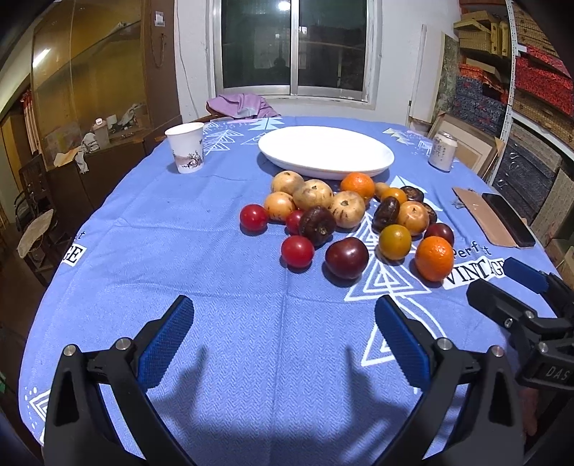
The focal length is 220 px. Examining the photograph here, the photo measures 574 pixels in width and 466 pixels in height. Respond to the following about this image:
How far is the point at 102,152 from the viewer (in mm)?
847

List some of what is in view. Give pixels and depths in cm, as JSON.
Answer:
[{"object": "red tomato", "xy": [297, 251], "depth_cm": 19.9}, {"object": "blue tablecloth", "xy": [179, 251], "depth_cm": 22.2}, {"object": "dark plum", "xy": [346, 257], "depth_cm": 18.3}]

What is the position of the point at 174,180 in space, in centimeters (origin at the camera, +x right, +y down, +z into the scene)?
(-19.0, -9.9, 34.6)

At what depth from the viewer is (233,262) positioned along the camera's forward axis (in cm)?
21.4

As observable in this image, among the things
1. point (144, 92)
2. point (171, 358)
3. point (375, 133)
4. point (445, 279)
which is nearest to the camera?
point (171, 358)

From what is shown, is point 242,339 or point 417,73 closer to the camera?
point 242,339

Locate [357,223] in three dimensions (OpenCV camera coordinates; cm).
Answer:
(8.5, -1.5, 24.4)

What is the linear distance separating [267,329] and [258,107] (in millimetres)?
1187

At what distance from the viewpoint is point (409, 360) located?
2.68 inches

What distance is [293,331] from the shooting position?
0.16m

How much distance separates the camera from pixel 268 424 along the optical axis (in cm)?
10.5

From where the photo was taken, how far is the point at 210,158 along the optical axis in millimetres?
416

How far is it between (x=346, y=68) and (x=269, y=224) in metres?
1.60

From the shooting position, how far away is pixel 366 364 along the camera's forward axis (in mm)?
136

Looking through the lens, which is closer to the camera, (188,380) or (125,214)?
(188,380)

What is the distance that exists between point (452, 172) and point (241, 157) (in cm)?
51.0

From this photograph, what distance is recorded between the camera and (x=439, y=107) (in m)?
1.17

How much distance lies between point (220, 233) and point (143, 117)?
121.7 cm
